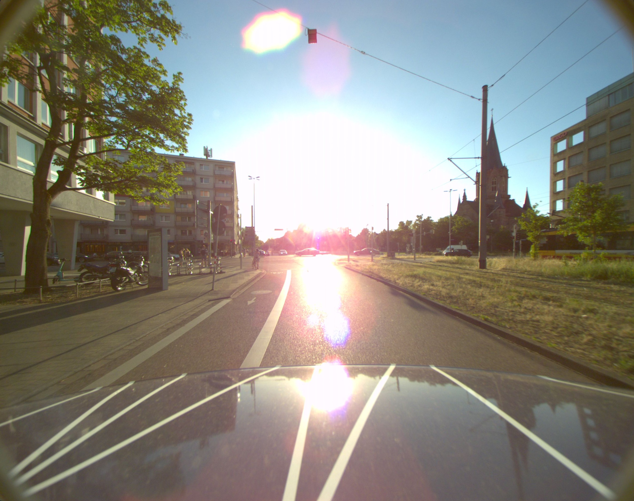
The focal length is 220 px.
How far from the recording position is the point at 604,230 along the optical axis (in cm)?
1105

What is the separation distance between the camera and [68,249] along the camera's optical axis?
17.6m

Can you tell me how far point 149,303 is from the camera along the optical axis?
270 inches

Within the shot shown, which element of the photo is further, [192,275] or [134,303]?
[192,275]

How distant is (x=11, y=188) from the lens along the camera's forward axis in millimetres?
10603

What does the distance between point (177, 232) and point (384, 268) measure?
46404mm

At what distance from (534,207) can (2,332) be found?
109 feet

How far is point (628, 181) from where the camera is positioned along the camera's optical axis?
31053 mm

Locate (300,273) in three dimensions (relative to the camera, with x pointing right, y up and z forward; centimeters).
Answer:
(-113, -136, 1463)

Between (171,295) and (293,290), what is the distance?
14.2 feet

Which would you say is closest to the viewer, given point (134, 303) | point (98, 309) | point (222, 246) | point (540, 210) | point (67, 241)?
point (98, 309)

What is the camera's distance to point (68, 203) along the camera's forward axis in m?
14.0

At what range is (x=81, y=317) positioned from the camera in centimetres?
554

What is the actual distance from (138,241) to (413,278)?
52.4m

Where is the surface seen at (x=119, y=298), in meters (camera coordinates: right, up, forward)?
(-6.77, -1.55, 7.58)

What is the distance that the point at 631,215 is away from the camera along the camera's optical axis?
101ft

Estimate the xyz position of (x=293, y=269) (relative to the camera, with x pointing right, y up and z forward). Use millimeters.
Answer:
(-1862, -1289, 17053)

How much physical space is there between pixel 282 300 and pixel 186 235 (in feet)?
153

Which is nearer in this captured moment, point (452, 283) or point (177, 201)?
point (452, 283)

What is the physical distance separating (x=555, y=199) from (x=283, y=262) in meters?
51.0

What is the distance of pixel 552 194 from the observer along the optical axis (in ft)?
135

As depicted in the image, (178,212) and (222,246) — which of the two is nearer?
(178,212)

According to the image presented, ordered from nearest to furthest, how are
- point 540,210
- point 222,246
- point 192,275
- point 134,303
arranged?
point 134,303 < point 192,275 < point 540,210 < point 222,246
